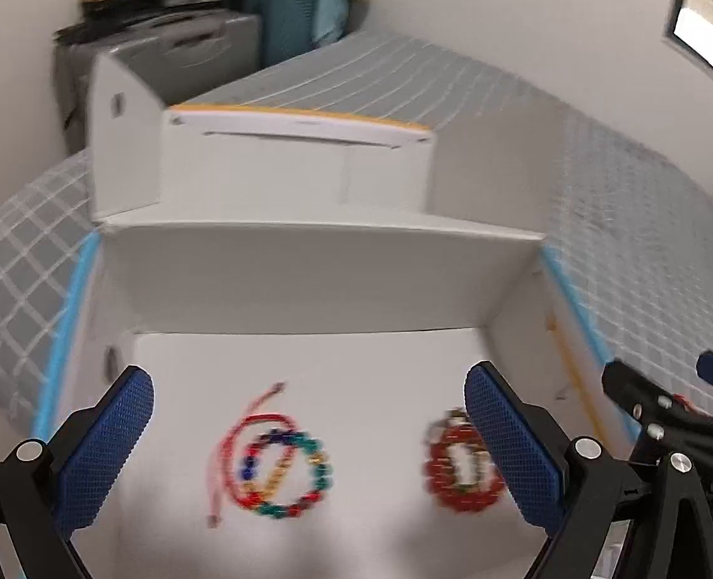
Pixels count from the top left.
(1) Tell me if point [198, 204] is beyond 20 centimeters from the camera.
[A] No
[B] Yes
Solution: B
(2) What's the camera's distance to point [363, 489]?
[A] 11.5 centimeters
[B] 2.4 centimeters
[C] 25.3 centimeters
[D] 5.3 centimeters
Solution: C
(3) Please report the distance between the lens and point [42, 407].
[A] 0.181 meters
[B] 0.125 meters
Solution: B
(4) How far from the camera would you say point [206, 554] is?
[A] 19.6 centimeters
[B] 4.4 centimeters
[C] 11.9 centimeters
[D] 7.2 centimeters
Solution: A
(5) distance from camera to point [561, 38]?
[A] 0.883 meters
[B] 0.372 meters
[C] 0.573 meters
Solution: A
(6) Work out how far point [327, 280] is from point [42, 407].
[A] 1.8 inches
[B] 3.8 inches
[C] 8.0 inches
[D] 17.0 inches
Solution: C
